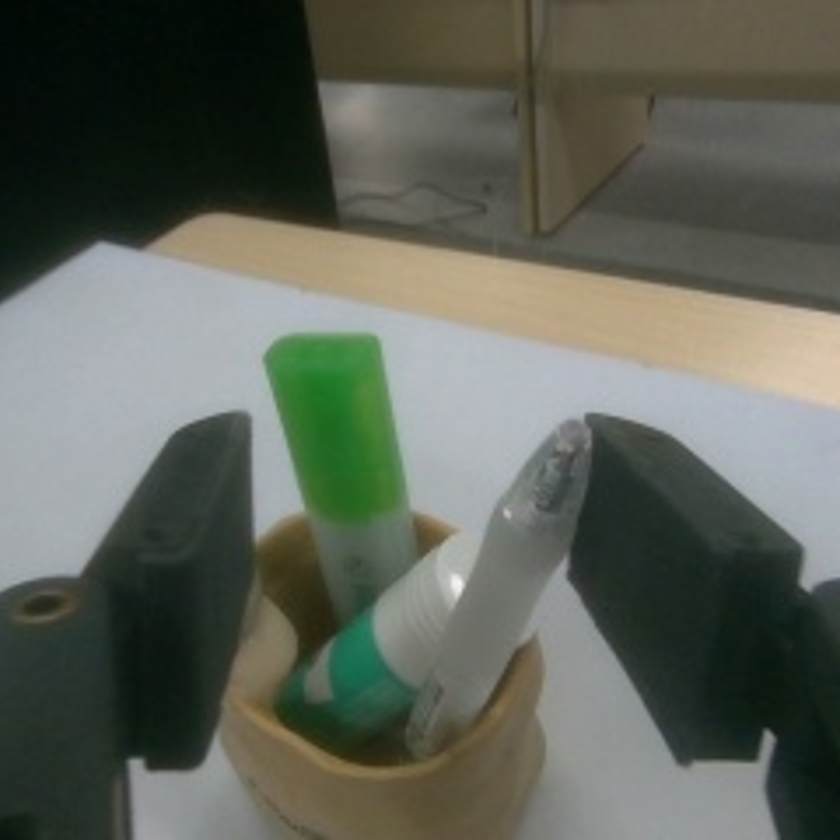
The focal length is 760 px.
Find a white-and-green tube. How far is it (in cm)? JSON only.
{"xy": [376, 656], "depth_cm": 16.0}
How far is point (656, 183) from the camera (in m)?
1.869
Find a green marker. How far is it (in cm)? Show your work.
Pixel: (341, 439)
Opposite edges: (300, 484), (401, 456)
Size in pixels = √((401 − 300)² + (484 − 456)²) = 105 px
True size ≈ 2.3 cm
Distance = focal length × true size ÷ size in pixels = 760 × 2.3 ÷ 105 = 16.6 cm
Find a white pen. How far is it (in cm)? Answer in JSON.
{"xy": [498, 596], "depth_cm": 10.4}
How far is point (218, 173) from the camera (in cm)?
124.0
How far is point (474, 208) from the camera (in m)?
1.951
